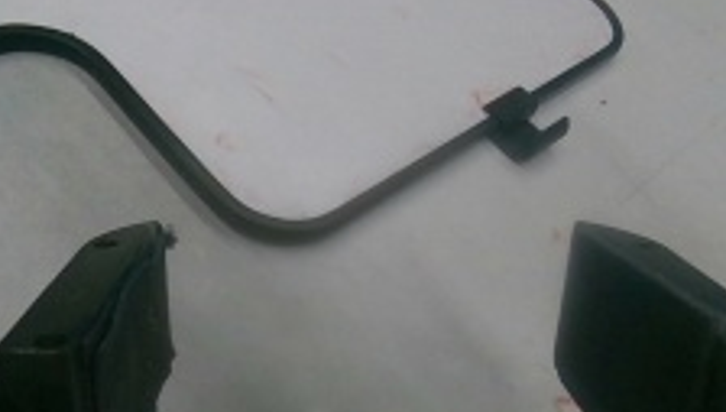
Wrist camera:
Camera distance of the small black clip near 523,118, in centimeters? 19.5 cm
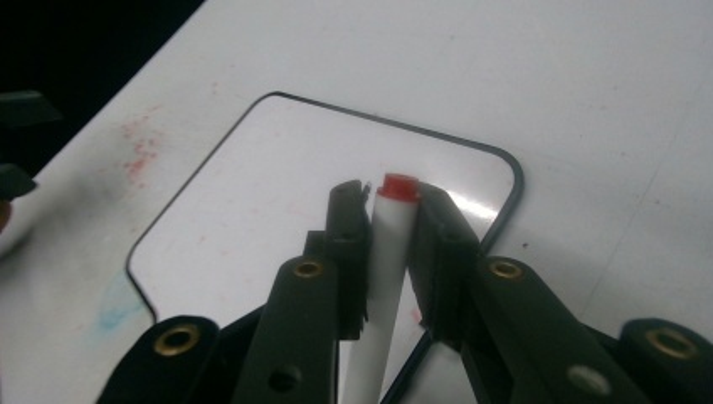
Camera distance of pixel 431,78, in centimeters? 20.6 cm
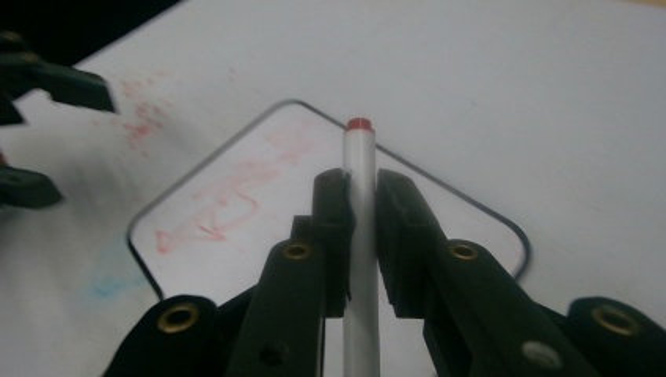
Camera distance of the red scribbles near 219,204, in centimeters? 22.5 cm
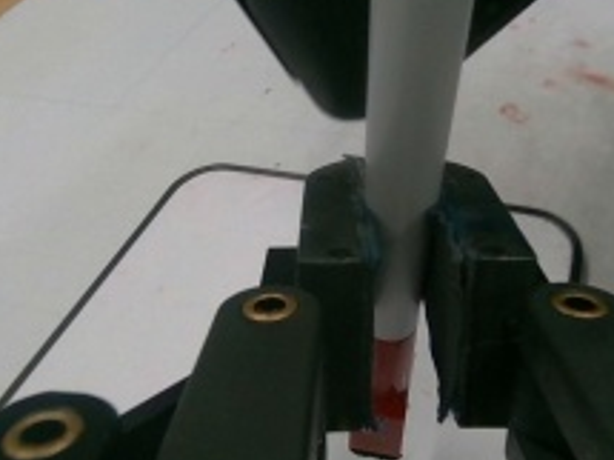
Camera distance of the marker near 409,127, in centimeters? 8.6 cm
